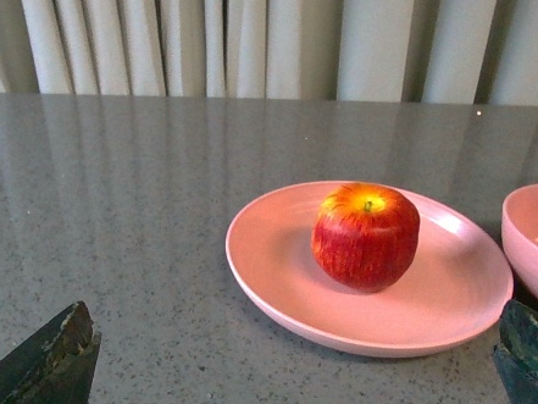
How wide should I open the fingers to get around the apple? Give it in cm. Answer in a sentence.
For the apple, the width is 6.6 centimeters.

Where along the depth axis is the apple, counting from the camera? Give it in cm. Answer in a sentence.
In camera coordinates, the apple has a depth of 30.0 centimeters.

